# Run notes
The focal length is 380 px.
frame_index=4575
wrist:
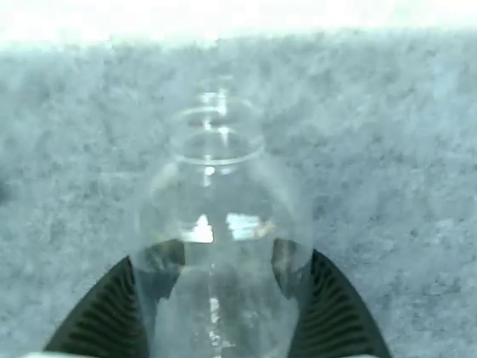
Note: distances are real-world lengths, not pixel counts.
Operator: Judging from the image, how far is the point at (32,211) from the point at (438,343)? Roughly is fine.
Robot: Somewhere around 16 cm.
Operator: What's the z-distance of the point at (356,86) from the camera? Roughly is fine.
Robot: It's roughly 11 cm from the lens.
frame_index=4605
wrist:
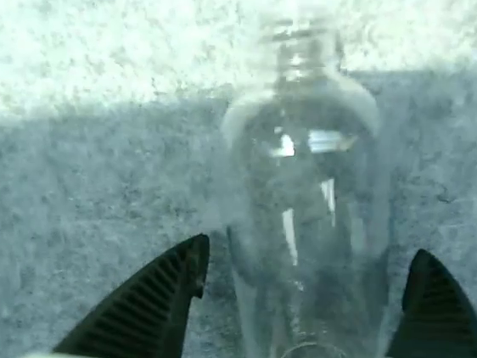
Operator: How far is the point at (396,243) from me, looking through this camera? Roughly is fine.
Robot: It's roughly 13 cm from the lens.
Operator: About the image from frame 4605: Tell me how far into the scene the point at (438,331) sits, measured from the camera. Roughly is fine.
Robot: It's roughly 8 cm from the lens.
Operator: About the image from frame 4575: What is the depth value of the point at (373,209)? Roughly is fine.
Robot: It's about 13 cm away.
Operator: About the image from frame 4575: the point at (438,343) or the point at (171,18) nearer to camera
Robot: The point at (171,18), I think.
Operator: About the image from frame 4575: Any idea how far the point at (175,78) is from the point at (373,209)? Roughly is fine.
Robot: About 8 cm, straight-line.
